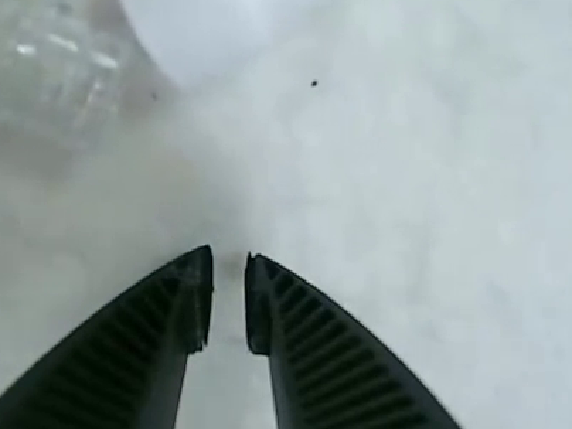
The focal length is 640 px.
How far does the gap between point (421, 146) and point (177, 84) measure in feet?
0.169

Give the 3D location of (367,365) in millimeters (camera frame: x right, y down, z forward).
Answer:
(13, 24, 101)

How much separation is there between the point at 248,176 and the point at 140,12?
0.038 metres

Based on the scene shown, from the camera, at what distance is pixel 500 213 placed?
0.139m

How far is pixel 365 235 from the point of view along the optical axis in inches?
5.46

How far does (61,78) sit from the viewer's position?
0.120m

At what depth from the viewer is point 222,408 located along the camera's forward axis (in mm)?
151

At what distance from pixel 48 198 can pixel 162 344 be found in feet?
0.149

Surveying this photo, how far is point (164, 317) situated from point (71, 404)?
0.024 metres

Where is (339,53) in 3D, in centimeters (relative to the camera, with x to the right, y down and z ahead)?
(1.0, -3.2, 12.6)

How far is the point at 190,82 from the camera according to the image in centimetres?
12.0

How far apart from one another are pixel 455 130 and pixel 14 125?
0.089 m

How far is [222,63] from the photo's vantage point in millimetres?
120

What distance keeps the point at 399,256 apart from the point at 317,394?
52mm

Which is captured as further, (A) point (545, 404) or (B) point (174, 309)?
(A) point (545, 404)

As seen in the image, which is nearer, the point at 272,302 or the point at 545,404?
the point at 272,302

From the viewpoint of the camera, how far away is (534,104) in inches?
5.21

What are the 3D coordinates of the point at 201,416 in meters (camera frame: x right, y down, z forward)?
(-0.020, 0.048, 0.152)

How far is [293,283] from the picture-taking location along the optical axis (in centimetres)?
12.0

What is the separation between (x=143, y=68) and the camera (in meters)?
0.122
